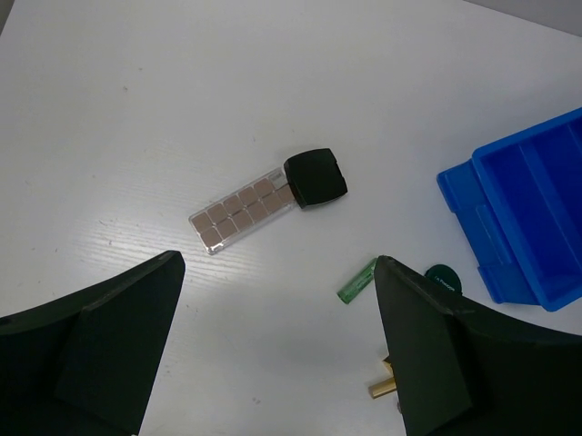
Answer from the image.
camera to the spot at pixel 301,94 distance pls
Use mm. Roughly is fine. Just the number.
472
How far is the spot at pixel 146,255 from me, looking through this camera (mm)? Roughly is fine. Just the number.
405
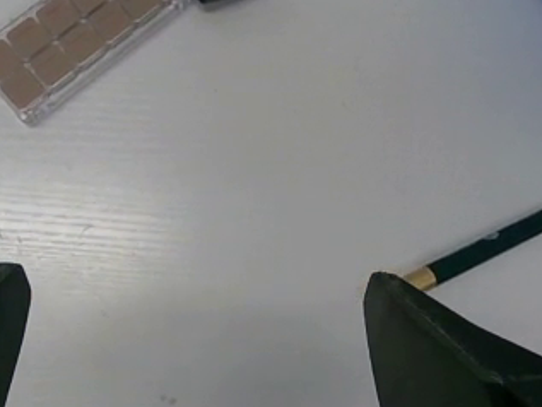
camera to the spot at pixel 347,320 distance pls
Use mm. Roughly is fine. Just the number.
393
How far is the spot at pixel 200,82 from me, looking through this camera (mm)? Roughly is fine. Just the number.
393
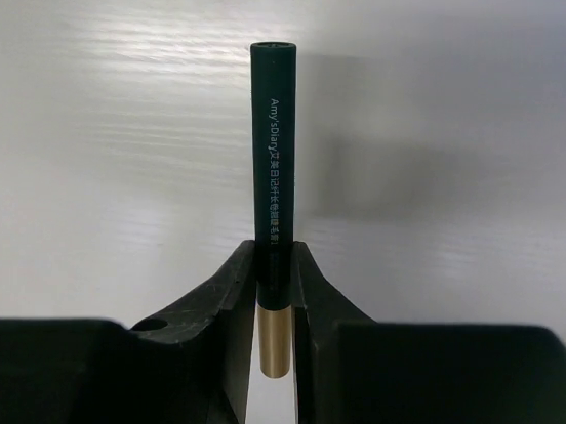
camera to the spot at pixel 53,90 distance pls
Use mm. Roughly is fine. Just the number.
169
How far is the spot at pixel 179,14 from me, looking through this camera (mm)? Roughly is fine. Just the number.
154
